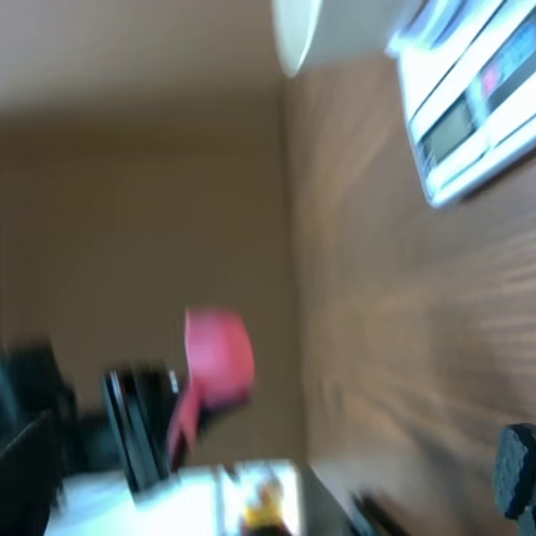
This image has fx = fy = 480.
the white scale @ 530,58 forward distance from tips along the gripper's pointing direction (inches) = 6
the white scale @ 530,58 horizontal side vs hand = right
